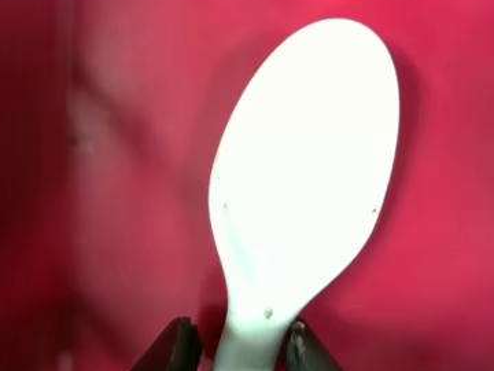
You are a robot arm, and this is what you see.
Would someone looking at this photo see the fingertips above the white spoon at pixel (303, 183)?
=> no
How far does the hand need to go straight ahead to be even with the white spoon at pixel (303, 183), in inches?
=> 0.3 in
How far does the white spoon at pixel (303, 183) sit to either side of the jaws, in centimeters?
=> 1.3 cm to the right
